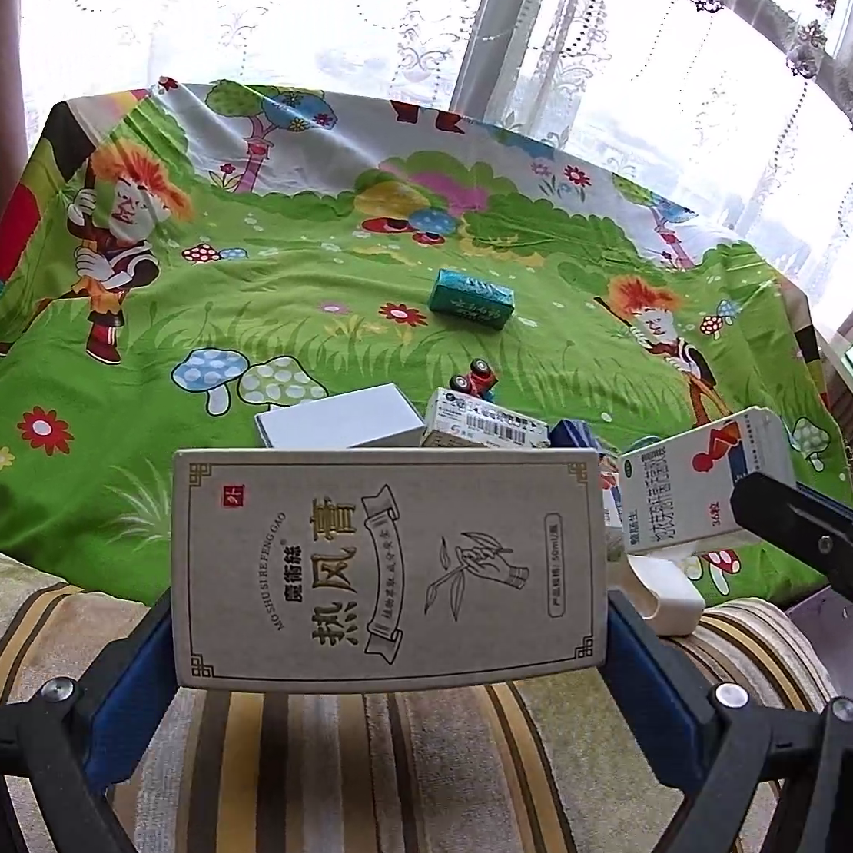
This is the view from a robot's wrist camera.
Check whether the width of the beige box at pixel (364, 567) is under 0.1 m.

yes

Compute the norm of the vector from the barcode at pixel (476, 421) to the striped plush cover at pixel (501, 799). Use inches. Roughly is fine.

about 8 in

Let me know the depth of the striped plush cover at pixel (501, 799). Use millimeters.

about 111 mm

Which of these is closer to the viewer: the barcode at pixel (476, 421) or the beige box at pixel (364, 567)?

the beige box

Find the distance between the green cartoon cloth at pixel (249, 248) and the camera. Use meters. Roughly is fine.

about 0.42 m

